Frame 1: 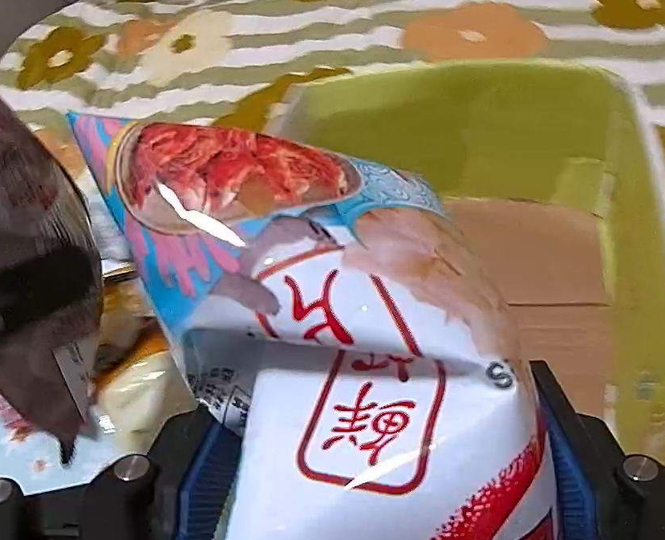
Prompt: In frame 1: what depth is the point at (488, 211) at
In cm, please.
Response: ~39.1 centimetres.

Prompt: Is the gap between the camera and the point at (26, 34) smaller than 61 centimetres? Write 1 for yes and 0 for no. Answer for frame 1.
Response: 0

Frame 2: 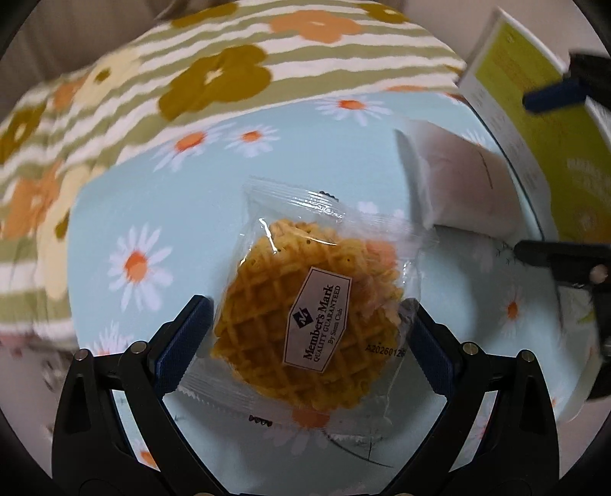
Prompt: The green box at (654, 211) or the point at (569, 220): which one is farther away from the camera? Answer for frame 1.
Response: The point at (569, 220).

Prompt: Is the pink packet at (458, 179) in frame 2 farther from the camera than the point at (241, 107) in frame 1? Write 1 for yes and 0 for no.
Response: 0

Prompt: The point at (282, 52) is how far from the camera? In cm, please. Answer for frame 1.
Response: ~100.5 centimetres.

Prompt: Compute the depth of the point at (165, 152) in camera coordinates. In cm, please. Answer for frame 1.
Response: ~9.6 centimetres.

